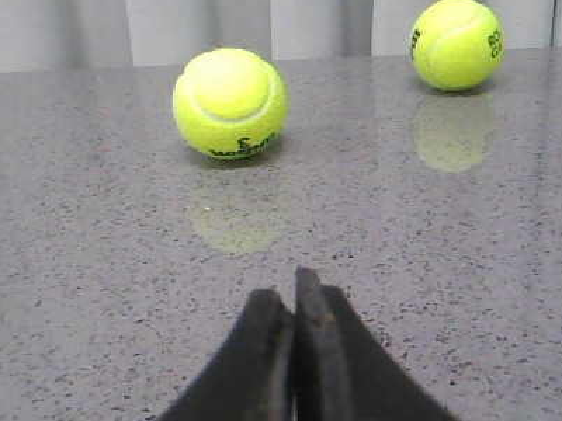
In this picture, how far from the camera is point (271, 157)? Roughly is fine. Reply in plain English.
The distance from the camera to point (271, 157) is 42 cm.
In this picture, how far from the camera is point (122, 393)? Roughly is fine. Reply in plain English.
The distance from the camera to point (122, 393) is 24 cm.
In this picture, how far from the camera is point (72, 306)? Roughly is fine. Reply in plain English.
The distance from the camera to point (72, 306) is 29 cm.
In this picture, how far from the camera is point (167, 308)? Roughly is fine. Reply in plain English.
The distance from the camera to point (167, 308) is 28 cm.
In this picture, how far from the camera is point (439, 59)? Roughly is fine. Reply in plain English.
The distance from the camera to point (439, 59) is 48 cm.
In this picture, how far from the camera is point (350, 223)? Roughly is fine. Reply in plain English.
The distance from the camera to point (350, 223) is 33 cm.
